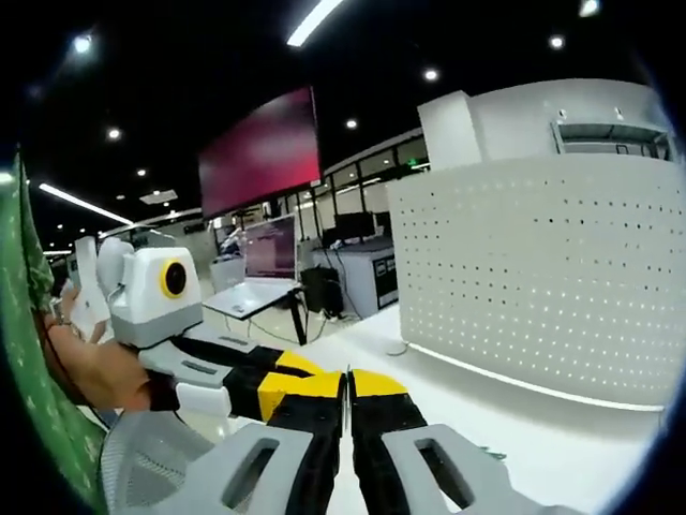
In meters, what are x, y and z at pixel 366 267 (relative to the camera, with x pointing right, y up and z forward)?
(0.196, -0.023, 2.346)

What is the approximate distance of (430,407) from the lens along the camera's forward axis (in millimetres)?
299

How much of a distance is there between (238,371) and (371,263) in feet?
7.158

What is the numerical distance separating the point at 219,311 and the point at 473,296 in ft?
2.308

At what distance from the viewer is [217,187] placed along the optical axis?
747 millimetres

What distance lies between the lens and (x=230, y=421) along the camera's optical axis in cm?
29.6

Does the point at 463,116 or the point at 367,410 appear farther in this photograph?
the point at 463,116

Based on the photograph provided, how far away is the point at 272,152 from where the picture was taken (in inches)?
24.51

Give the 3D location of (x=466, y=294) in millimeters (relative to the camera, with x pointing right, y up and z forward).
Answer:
(208, -50, 353)

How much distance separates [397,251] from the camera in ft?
1.554

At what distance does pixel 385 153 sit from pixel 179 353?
4479mm

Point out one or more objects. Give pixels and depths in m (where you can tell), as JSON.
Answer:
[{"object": "large dark red screen", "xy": [264, 150], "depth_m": 0.632}, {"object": "plate", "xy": [547, 280]}]

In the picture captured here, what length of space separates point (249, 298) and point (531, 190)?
77.5cm

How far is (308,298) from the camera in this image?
289.9cm

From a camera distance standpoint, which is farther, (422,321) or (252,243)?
(252,243)

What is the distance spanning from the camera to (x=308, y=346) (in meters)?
0.568

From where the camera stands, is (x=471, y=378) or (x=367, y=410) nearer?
(x=367, y=410)

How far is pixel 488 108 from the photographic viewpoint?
1852mm
